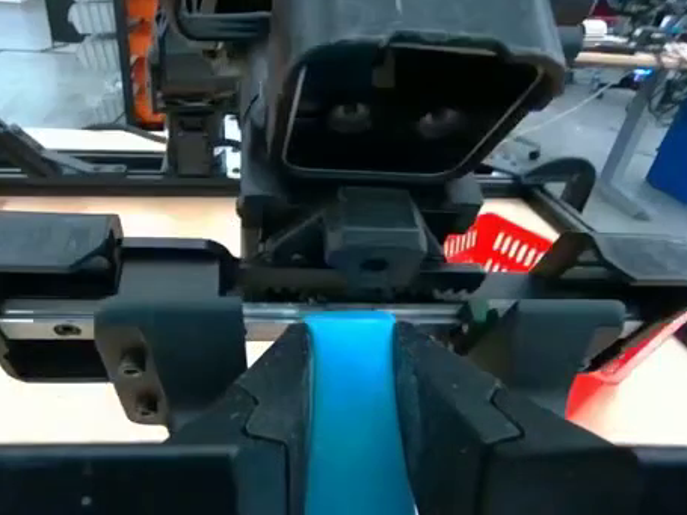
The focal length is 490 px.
Depth to the smooth light-blue block at x=348, y=391, please. Answer: 9.0 centimetres
Depth to pixel x=530, y=21, please. Answer: 9.1 centimetres
Depth to pixel x=643, y=437, please. Answer: 30.3 centimetres
Depth to pixel x=669, y=98, please. Answer: 282.7 centimetres
Depth to pixel x=526, y=255, please. Answer: 39.4 centimetres
Depth to pixel x=328, y=207, please. Answer: 11.7 centimetres
nearer the camera? pixel x=618, y=204 or pixel x=610, y=117 Answer: Pixel x=618, y=204
How far apart are the smooth light-blue block at x=348, y=391 and pixel x=618, y=204 in real space, point to point? Answer: 304.8 centimetres
